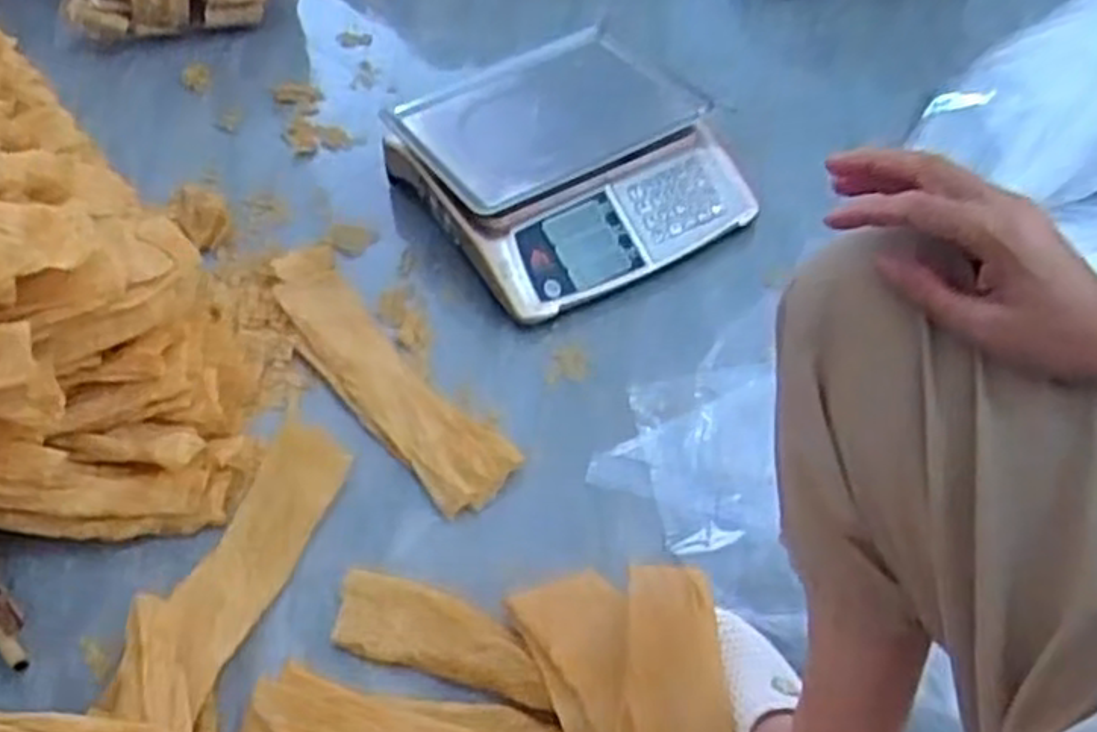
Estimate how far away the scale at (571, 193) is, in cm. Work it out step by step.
Edge pixels: (441, 228), (708, 105)
Actual size ≈ 34.2 cm
Size in the image = √((708 − 441)² + (228 − 105)²) = 294 px
Focal length ≈ 1000 px
Distance from the camera = focal length × actual size ÷ size in the image = 1000 × 34.2 ÷ 294 = 116.3 cm
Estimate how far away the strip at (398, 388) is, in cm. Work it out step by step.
Edge pixels: (271, 261), (495, 497)
Actual size ≈ 33.8 cm
Size in the image = √((495 − 271)² + (497 − 261)²) = 325 px
Distance from the camera = focal length × actual size ÷ size in the image = 1000 × 33.8 ÷ 325 = 104.0 cm
